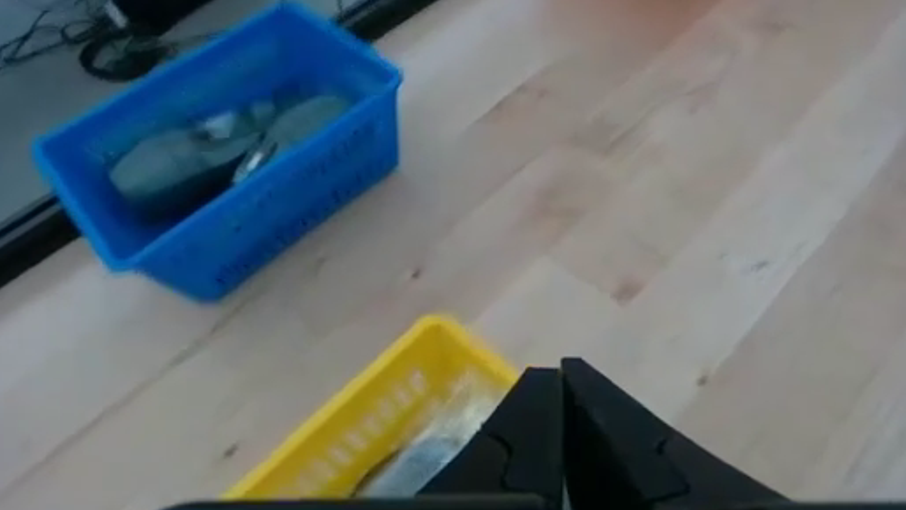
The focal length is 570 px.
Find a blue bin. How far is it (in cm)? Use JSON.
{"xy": [288, 52], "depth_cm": 33.1}
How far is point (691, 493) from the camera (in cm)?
5.9
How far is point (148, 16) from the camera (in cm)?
216.4
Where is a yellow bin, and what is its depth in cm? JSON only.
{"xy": [353, 433], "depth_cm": 20.0}
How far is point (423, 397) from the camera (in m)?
0.21
